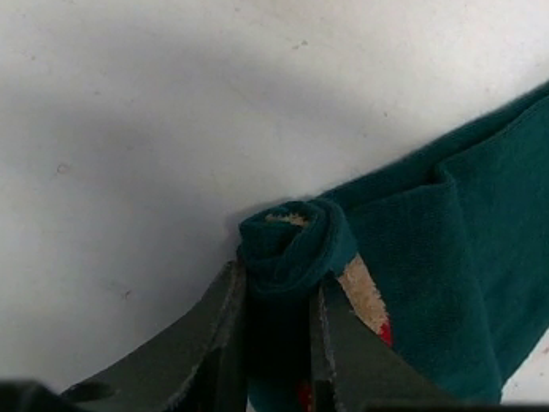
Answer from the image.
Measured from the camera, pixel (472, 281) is 7.3 inches away.
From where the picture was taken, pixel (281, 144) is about 6.1 inches away.
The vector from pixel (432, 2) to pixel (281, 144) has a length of 2.2 inches.
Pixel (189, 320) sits 4.2 inches from the camera.
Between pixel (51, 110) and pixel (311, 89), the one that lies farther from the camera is pixel (311, 89).
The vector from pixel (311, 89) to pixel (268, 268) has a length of 1.8 inches.
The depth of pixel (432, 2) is 6.4 inches.
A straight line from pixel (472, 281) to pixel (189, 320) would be 4.2 inches long.
